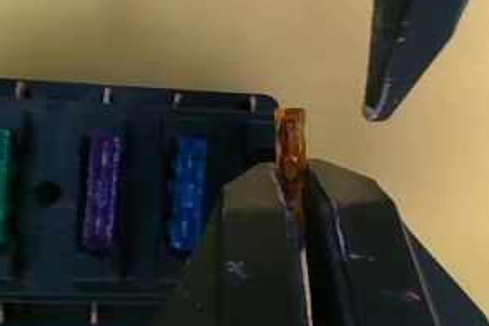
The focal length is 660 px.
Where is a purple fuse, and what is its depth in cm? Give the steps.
Pixel: (105, 148)
Opposite edges: (96, 250), (107, 136)
Apparent size = sqrt((107 - 96)**2 + (250 - 136)**2) = 115 px
Physical size ~ 2.1 cm
Distance = focal length * physical size / apparent size = 660 * 2.1 / 115 = 12.1 cm
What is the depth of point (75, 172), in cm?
12.3
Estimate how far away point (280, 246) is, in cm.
7.3
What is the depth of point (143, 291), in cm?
12.3
